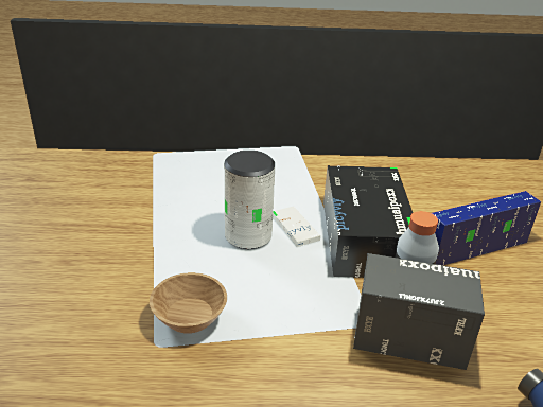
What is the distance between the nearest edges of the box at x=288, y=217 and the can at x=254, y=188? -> 1.8 centimetres
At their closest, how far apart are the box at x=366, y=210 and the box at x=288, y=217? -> 1.1 centimetres
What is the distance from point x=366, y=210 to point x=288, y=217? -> 12.7 centimetres
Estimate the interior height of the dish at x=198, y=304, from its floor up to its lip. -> 2.5 centimetres
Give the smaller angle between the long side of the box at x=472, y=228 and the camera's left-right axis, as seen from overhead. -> 23 deg
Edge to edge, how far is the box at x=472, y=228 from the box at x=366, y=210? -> 2.2 centimetres
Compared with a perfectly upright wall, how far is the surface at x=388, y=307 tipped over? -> 0 deg
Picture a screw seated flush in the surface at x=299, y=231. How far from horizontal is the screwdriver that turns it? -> 90 deg
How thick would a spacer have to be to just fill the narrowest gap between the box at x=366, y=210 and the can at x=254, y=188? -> 7.9 centimetres
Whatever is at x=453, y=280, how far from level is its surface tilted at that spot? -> 0 deg
